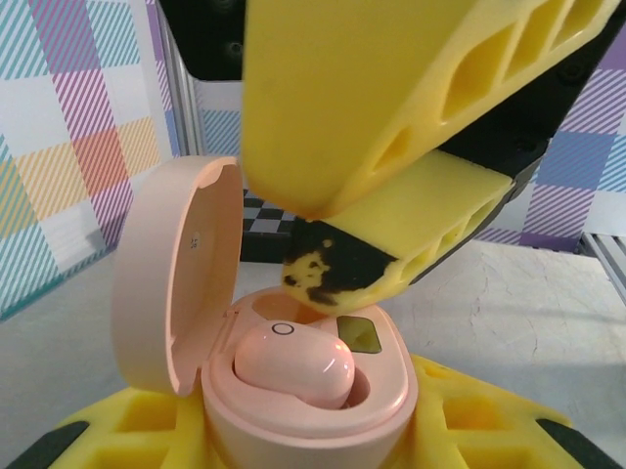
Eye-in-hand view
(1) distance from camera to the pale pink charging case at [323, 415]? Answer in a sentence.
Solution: The pale pink charging case at [323, 415] appears at a camera distance of 0.056 m.
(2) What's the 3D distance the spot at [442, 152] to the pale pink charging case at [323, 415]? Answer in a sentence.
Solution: Measured in 3D, the distance from the spot at [442, 152] to the pale pink charging case at [323, 415] is 0.076 m.
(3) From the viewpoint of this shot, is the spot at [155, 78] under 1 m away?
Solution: Yes.
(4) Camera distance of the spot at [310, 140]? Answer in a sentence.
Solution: Along the camera's viewing axis, the spot at [310, 140] is 0.047 m out.
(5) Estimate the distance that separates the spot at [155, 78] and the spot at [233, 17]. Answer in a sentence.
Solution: distance from the spot at [155, 78] to the spot at [233, 17] is roughly 0.657 m
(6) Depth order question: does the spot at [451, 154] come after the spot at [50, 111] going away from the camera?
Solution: No.
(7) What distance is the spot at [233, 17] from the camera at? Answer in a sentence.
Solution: Along the camera's viewing axis, the spot at [233, 17] is 0.125 m out.
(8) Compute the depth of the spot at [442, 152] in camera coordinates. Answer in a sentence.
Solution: The spot at [442, 152] has a depth from the camera of 0.103 m.
